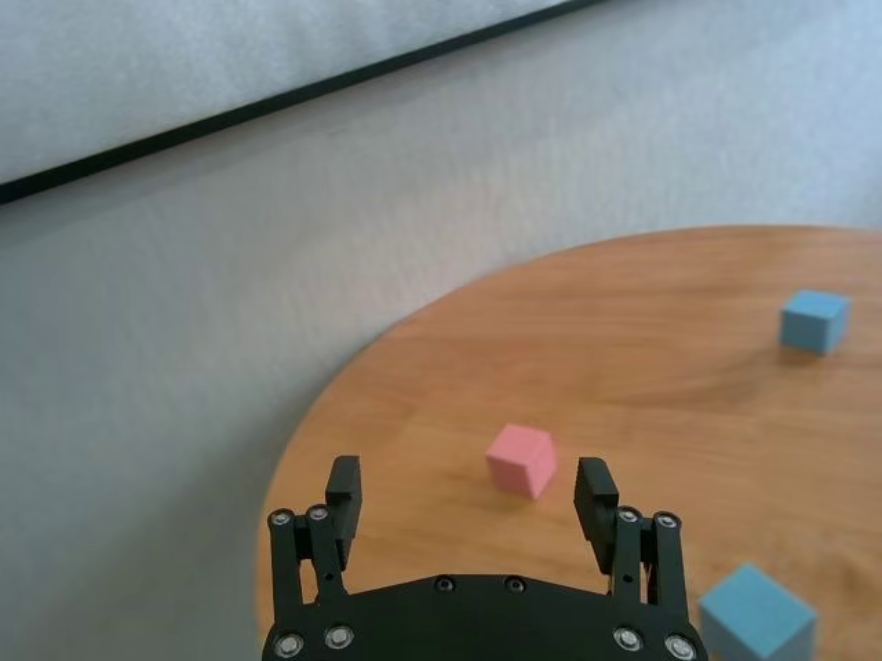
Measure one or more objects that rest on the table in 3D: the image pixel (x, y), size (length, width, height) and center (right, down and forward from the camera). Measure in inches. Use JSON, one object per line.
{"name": "pink cube", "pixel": [522, 460], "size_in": [1.3, 1.3, 1.2], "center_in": [2.1, 3.3, 13.2]}

